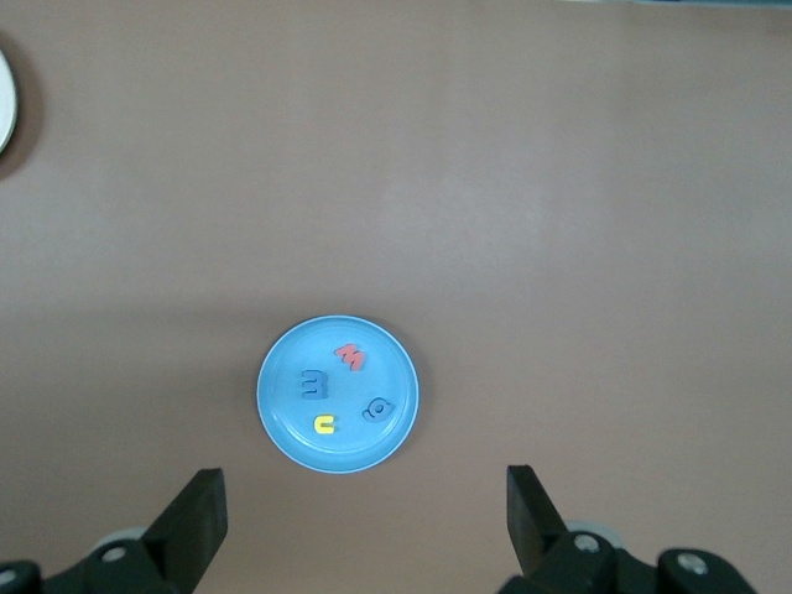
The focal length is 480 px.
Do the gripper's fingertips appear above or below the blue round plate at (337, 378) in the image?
below
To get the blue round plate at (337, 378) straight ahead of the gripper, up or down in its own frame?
down
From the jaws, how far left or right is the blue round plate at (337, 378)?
6.3 cm to the left
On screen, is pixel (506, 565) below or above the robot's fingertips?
below
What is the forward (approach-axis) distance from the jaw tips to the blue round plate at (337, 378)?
roughly 43.2 cm
